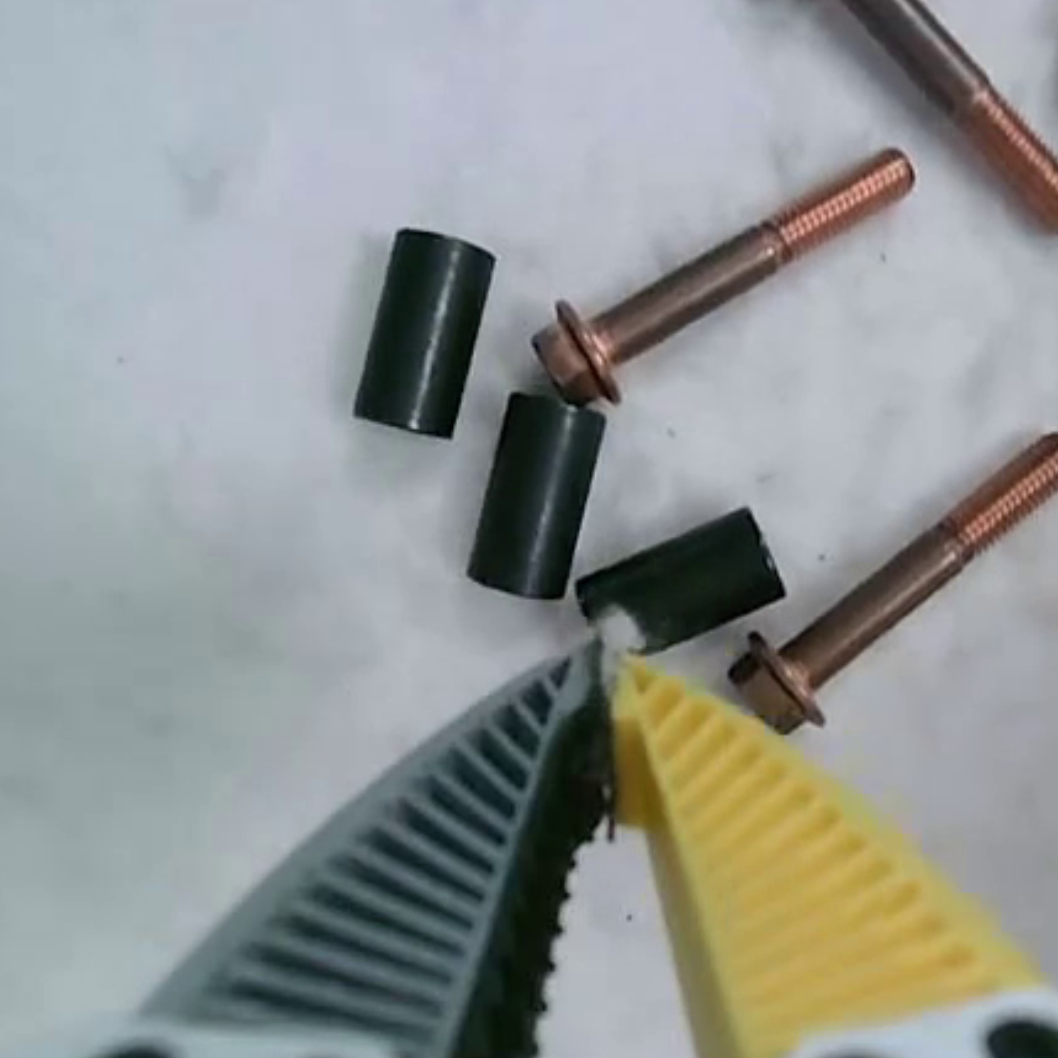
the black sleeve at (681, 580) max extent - 2.5 centimeters.
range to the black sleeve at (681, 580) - 17.5 centimeters.
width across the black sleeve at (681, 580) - 1.6 centimeters.
